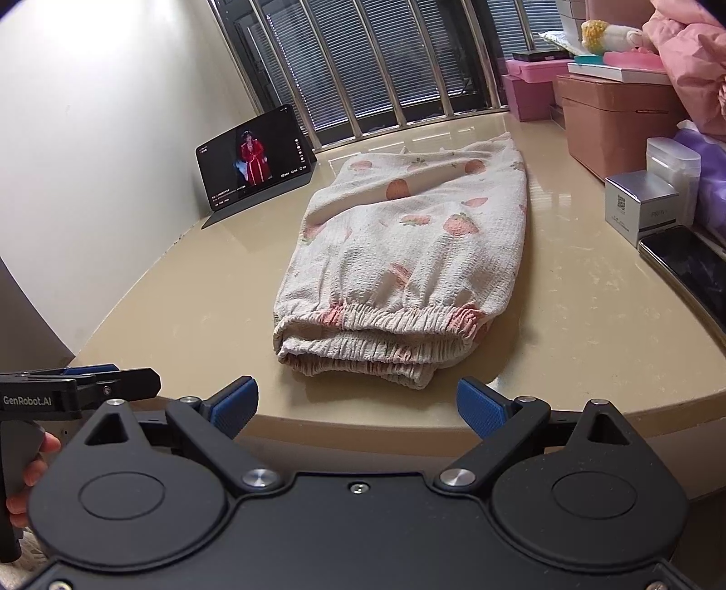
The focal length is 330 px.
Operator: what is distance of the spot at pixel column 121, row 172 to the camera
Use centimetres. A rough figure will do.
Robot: About 59 centimetres.
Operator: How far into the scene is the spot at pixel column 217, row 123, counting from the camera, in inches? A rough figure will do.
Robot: It's roughly 34 inches from the lens.
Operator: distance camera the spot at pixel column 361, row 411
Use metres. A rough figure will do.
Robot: Depth: 0.21 metres.
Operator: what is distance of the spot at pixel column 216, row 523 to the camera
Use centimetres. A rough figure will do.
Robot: Its depth is about 4 centimetres.
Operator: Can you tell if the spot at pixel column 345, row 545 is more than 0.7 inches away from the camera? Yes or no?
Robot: Yes.
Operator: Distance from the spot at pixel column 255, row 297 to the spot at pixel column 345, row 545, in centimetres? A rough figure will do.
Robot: Roughly 36 centimetres.
